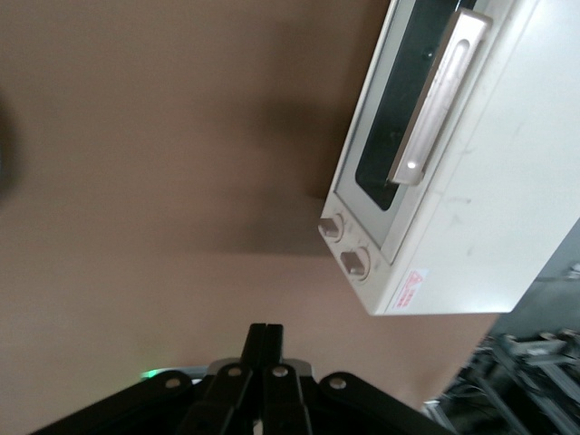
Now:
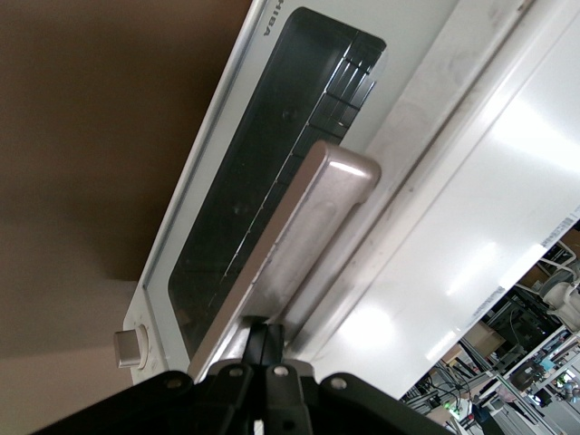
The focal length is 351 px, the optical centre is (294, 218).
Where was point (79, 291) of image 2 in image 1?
[290, 203]
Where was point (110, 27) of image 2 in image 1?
[317, 17]
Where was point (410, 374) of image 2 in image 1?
[548, 219]
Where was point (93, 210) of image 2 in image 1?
[302, 140]
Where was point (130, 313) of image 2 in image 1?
[324, 214]
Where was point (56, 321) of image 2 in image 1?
[276, 227]
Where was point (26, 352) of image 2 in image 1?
[259, 250]
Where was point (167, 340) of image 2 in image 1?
[358, 208]
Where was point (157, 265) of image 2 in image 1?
[343, 172]
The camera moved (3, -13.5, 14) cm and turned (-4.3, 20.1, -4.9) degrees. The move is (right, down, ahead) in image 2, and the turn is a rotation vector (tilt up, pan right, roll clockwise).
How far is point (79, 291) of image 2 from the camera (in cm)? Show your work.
Match in image 1: (290, 203)
Lens distortion: small
Corrected for the turn = (290, 203) rotated by (4.3, -20.1, 4.9) degrees = (163, 168)
Disparity in y = 168 - 291 = -123 px
Pixels from centre = 168 - 218 = -50 px
Depth = (focal length * move down - pixels from centre * move ahead) / disparity = (351 * (-13.5) - (-50) * 14) / (-123) = (-4738.5 - (-700)) / (-123) = -4038.5 / (-123) = 32.8 cm
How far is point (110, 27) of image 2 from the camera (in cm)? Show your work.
Match in image 1: (317, 17)
Lens distortion: small
Corrected for the turn = (317, 17) rotated by (4.3, -20.1, 4.9) degrees = (209, -29)
Disparity in x = 209 - 110 = 99 px
Pixels from centre = 209 - 294 = -85 px
Depth = (focal length * move right - pixels from centre * move ahead) / disparity = (351 * 3 - (-85) * 14) / 99 = (1053 - (-1190)) / 99 = 2243 / 99 = 22.7 cm
